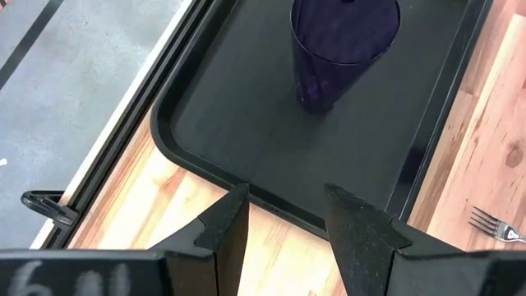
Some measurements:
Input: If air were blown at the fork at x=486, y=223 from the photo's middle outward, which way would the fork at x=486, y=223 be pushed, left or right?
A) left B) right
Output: B) right
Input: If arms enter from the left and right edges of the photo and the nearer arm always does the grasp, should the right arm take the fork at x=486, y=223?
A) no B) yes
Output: B) yes
